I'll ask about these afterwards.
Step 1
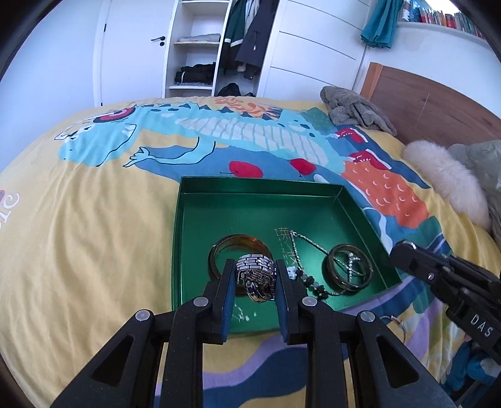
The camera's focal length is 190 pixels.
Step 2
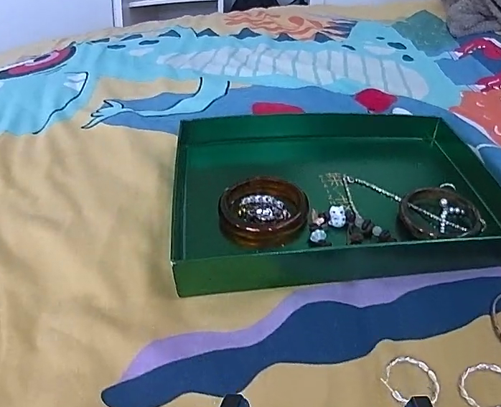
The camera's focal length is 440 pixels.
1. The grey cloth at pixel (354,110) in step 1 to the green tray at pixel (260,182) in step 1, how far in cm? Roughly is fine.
61 centimetres
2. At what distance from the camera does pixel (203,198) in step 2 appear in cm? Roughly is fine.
41 centimetres
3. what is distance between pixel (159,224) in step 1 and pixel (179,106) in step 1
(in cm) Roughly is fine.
60 centimetres
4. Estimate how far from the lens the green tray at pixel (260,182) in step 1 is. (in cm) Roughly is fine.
31 centimetres
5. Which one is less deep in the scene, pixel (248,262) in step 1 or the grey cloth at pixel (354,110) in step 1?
Pixel (248,262) in step 1
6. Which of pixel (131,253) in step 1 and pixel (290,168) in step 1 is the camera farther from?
Pixel (290,168) in step 1
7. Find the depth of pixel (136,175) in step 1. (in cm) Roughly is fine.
30 centimetres
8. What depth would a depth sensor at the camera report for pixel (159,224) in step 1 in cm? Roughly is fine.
24 centimetres
